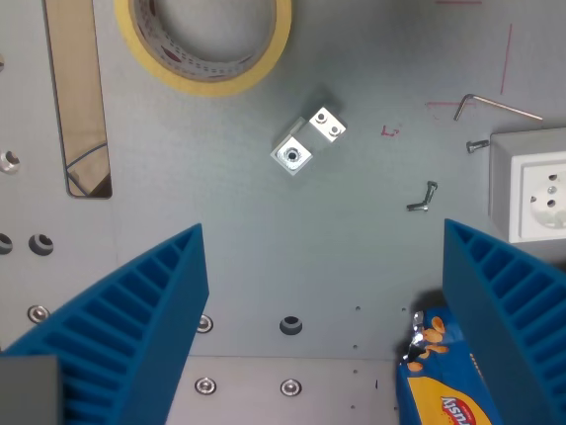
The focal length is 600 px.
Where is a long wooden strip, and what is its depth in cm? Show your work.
Pixel: (73, 69)
Endpoints: (52, 76), (98, 71)
Apparent span = √((98 − 52)² + (76 − 71)²) = 46 px
True span ≈ 3.1 cm
Distance = focal length × true span ÷ apparent span = 600 × 3.1 ÷ 46 = 40.4 cm
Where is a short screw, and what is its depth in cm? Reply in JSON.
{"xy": [477, 145], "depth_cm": 41.8}
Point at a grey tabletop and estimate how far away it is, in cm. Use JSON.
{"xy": [247, 247], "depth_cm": 45.1}
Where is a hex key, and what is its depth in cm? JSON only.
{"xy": [494, 104], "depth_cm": 40.8}
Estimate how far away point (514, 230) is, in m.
0.395
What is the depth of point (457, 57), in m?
0.396
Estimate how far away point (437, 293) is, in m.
0.467
